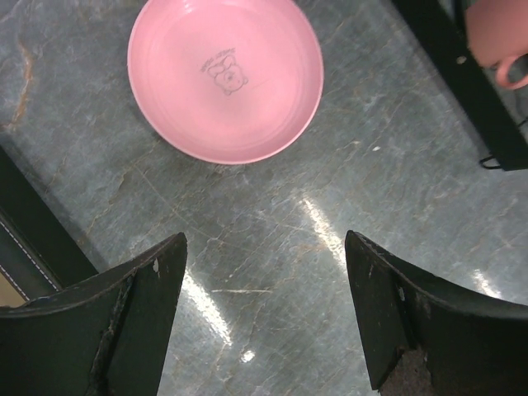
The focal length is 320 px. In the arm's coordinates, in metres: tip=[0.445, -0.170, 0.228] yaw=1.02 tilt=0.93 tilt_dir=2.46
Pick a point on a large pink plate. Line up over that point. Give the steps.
Large pink plate: at (226, 72)
Where the gripper would land: (235, 223)
Error right in the picture ≈ -0.009 m
Error up in the picture ≈ 0.164 m
Picture right, in the arm's axes = (cos(yaw), sin(yaw)) = (cos(1.02), sin(1.02)) = (0.523, 0.852)
Picture up, in the arm's axes = (-sin(yaw), cos(yaw)) = (-0.852, 0.523)
Move = error right × picture right + error up × picture up = -0.009 × (0.523, 0.852) + 0.164 × (-0.852, 0.523) = (-0.144, 0.078) m
New position = tip + move = (0.445, -0.170) + (-0.144, 0.078) = (0.301, -0.092) m
Length of the move = √((-0.144)² + 0.078²) = 0.164 m
Already lined up (within 0.02 m)? 0.164 ≥ 0.02, so no
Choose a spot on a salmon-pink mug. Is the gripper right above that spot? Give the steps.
Salmon-pink mug: at (496, 22)
Where the gripper would land: (235, 223)
Error right in the picture ≈ 0.278 m
Error up in the picture ≈ 0.214 m
Picture right, in the arm's axes = (cos(yaw), sin(yaw)) = (cos(1.02), sin(1.02)) = (0.523, 0.852)
Picture up, in the arm's axes = (-sin(yaw), cos(yaw)) = (-0.852, 0.523)
Move = error right × picture right + error up × picture up = 0.278 × (0.523, 0.852) + 0.214 × (-0.852, 0.523) = (-0.037, 0.349) m
New position = tip + move = (0.445, -0.170) + (-0.037, 0.349) = (0.408, 0.179) m
Length of the move = √((-0.037)² + 0.349²) = 0.351 m
Lined up (within 0.02 m)? 0.351 ≥ 0.02, so no
